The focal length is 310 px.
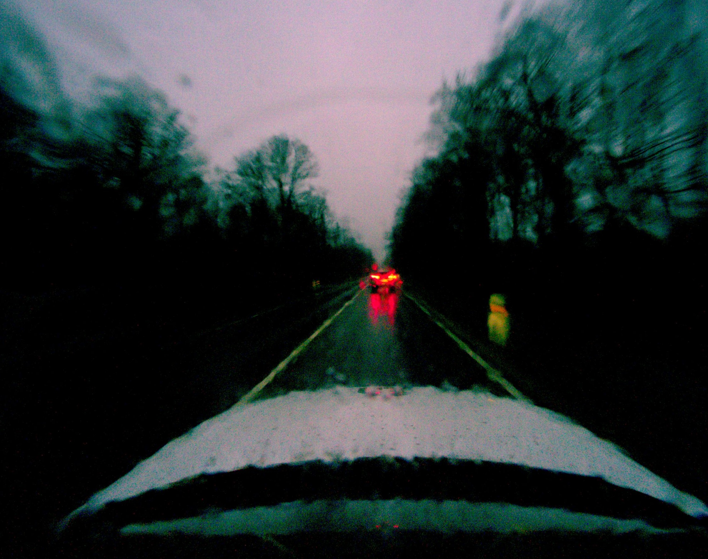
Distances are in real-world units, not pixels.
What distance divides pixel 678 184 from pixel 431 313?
9.73 m

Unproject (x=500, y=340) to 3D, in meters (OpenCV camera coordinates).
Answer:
(3.03, 1.26, 6.17)

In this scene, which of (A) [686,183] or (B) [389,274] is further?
(B) [389,274]

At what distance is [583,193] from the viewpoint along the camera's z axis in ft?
47.9

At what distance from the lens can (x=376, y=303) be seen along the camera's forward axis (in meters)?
22.5

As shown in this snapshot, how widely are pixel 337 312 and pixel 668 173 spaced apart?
1256 centimetres

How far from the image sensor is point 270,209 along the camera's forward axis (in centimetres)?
3330

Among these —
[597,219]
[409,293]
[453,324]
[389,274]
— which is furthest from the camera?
[389,274]

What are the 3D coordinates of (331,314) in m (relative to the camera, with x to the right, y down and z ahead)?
(-0.74, 1.16, 10.53)

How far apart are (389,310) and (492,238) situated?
1138 cm

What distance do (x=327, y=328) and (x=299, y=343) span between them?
2.29 metres

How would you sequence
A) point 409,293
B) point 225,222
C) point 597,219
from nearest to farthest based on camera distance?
1. point 597,219
2. point 409,293
3. point 225,222

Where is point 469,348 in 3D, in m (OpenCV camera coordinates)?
(2.41, 1.43, 6.28)

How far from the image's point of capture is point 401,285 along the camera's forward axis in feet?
73.4

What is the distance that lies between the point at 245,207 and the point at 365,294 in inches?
694

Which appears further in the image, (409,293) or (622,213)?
(409,293)

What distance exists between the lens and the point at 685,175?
32.4 ft

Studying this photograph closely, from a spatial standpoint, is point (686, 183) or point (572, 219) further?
point (572, 219)

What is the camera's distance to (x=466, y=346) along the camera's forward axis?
6.20m

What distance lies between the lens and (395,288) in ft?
73.4

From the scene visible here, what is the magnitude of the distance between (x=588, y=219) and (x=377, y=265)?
13.0 metres

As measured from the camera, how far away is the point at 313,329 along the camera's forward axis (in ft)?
26.7

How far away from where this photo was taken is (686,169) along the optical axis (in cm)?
948
